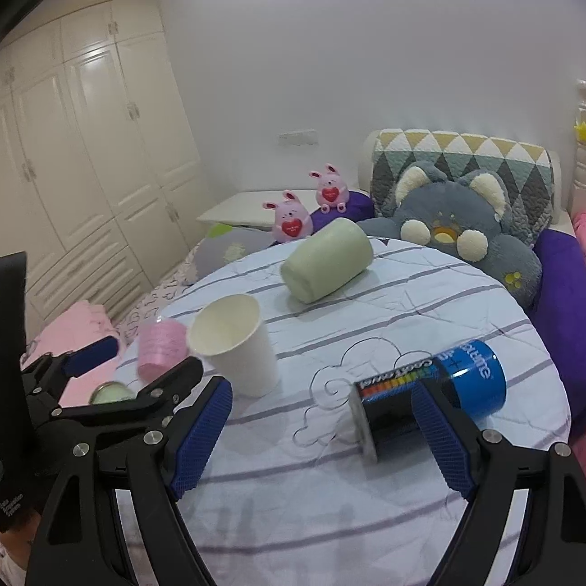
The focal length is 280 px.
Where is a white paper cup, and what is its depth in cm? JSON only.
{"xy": [229, 332], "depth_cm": 25.8}
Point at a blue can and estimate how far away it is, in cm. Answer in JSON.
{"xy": [469, 373], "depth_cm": 16.9}
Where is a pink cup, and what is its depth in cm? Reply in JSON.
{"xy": [161, 341], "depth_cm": 28.2}
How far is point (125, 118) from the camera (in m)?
1.144
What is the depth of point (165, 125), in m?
1.404
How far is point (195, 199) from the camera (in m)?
1.828
